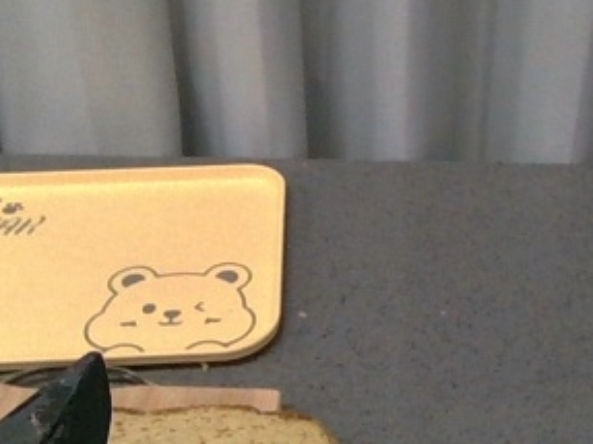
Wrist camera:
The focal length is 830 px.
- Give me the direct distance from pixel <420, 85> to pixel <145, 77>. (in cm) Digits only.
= 23.3
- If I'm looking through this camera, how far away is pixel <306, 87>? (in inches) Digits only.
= 28.8
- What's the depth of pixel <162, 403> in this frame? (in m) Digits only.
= 0.448
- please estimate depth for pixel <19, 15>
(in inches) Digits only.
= 26.9
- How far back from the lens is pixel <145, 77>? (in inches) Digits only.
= 27.7
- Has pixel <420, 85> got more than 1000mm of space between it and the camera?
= Nope.
